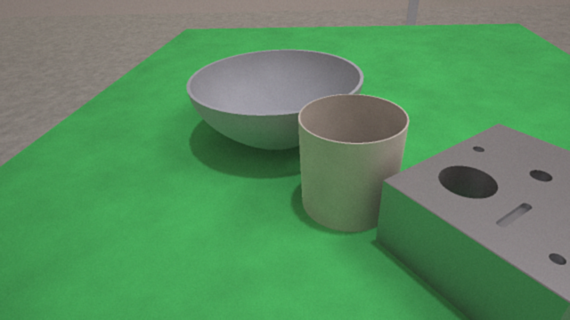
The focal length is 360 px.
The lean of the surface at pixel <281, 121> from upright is 9 deg.
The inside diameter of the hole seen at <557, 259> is 7 mm.
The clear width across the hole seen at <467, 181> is 34 mm.
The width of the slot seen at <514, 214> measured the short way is 5 mm.
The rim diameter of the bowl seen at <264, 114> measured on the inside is 171 mm.
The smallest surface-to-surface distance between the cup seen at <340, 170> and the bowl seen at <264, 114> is 8 mm.
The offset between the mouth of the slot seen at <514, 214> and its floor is 4 mm.
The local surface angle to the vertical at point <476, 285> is 0 deg.
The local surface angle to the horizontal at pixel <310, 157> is 89 deg.
